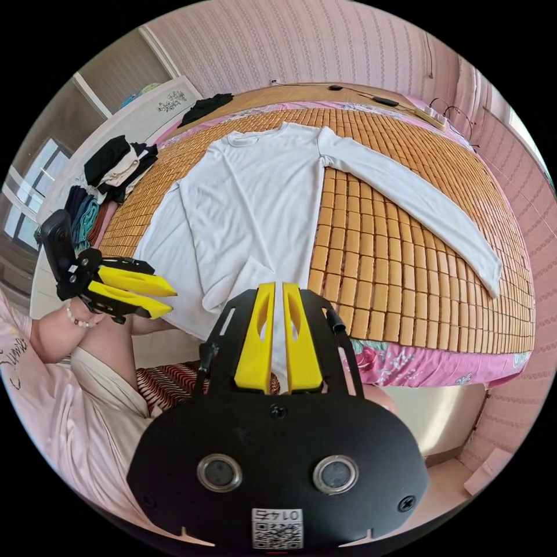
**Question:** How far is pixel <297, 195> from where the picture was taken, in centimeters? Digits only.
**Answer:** 27.5

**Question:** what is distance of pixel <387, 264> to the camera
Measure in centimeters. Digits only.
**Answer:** 21.2

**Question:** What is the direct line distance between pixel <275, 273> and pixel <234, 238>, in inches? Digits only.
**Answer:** 4.1

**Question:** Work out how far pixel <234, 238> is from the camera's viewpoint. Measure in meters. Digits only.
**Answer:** 0.277

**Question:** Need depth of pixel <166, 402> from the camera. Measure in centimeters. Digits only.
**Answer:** 23.7

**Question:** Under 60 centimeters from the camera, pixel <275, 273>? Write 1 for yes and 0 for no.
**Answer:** 1

